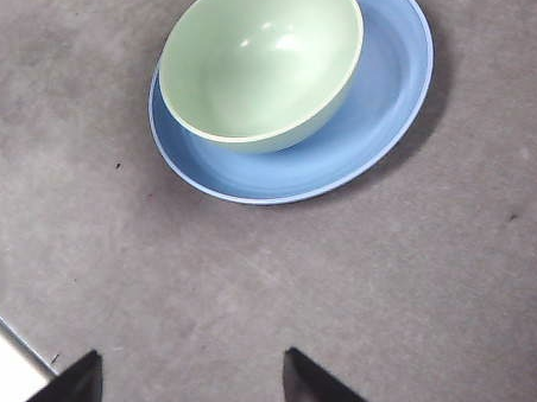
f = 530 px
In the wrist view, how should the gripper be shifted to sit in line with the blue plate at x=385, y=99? right 0.131 m / up 0.029 m
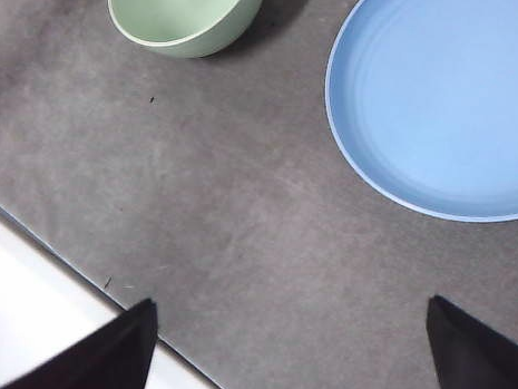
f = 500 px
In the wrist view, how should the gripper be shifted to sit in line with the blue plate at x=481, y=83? right 0.127 m / up 0.019 m
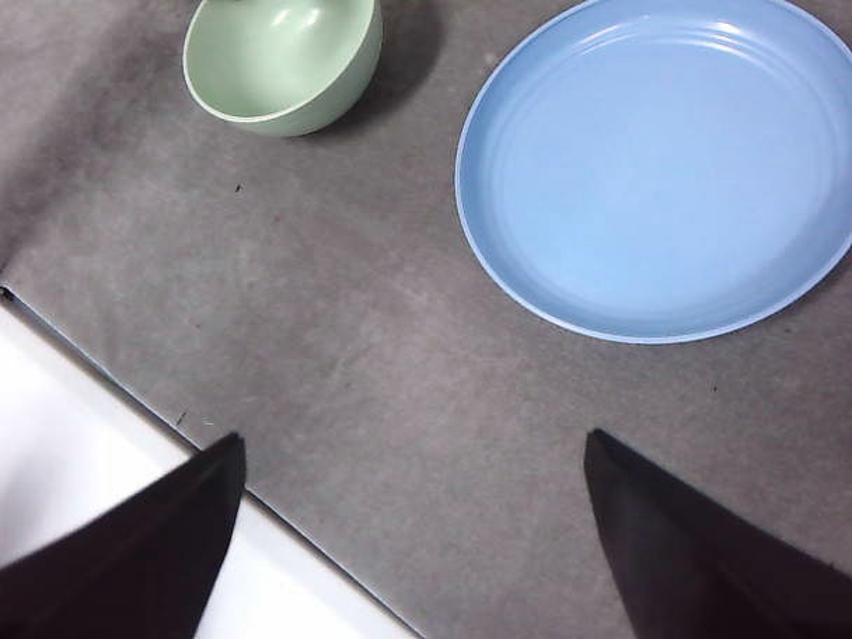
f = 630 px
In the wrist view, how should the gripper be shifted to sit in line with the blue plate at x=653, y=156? right 0.128 m / up 0.021 m
